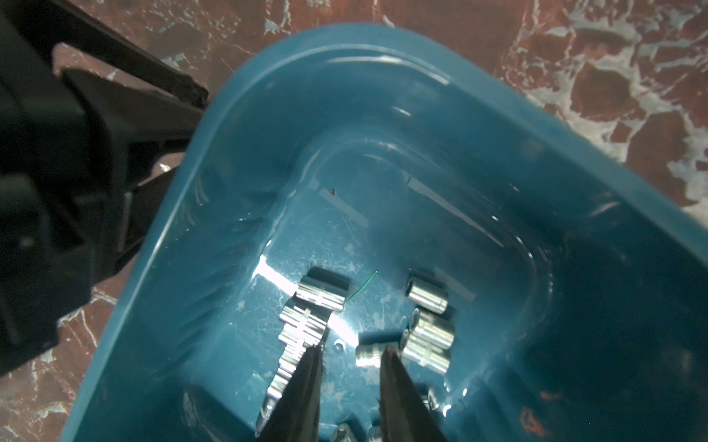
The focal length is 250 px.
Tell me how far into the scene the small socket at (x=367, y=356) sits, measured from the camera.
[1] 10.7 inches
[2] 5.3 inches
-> [2] 5.3 inches
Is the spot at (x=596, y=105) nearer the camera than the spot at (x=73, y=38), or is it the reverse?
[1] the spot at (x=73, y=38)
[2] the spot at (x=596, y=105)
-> [1] the spot at (x=73, y=38)
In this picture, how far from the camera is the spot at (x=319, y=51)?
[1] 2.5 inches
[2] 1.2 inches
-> [1] 2.5 inches
